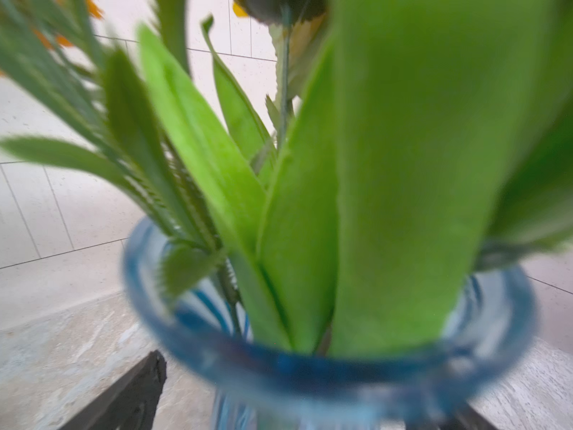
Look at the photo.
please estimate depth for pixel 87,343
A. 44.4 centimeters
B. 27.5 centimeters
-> B
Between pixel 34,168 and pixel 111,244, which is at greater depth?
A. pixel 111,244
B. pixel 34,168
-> A
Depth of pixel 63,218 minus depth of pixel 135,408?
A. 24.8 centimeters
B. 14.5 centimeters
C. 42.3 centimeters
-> A
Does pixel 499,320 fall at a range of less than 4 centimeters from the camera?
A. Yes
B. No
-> B
